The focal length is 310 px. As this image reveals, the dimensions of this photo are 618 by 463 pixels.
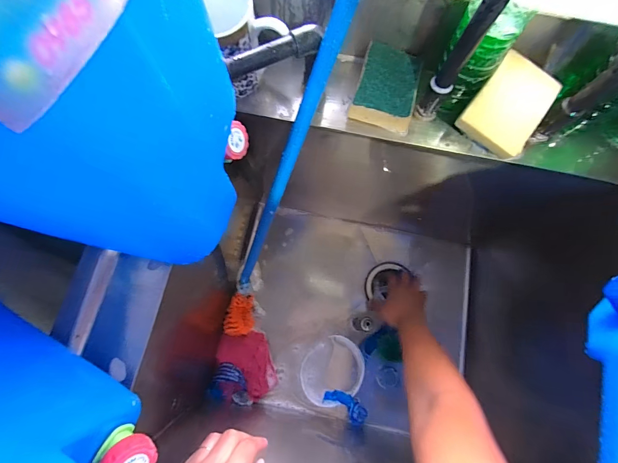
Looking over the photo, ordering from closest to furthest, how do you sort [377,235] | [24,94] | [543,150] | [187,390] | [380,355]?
[24,94] < [543,150] < [187,390] < [380,355] < [377,235]

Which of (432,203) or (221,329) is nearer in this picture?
(221,329)

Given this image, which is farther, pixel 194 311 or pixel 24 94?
pixel 194 311

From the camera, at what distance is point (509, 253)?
2.166 ft

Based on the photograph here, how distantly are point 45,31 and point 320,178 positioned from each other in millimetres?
785

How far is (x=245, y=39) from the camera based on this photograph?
0.337 m

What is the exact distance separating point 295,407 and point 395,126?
1.858ft

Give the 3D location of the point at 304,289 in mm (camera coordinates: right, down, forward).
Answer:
(-11, 131, 694)

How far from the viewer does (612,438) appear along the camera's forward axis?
22.4 centimetres

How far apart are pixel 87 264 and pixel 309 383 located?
0.478 meters

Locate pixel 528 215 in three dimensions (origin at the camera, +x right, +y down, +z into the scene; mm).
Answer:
(435, -32, 605)

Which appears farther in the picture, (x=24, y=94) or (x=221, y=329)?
(x=221, y=329)

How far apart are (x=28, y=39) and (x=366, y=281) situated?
68.2 centimetres

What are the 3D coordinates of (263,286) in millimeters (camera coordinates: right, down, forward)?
(-103, 124, 694)

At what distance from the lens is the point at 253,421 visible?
0.612 metres

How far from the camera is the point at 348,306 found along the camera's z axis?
26.95 inches

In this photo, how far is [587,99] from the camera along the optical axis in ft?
1.090

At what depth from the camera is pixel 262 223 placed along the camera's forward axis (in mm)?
526

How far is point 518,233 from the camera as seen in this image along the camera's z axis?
0.634m

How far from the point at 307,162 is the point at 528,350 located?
670 millimetres

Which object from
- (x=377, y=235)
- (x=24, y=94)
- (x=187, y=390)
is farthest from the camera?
(x=377, y=235)

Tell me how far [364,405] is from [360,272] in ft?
0.914

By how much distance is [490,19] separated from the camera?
0.265 m
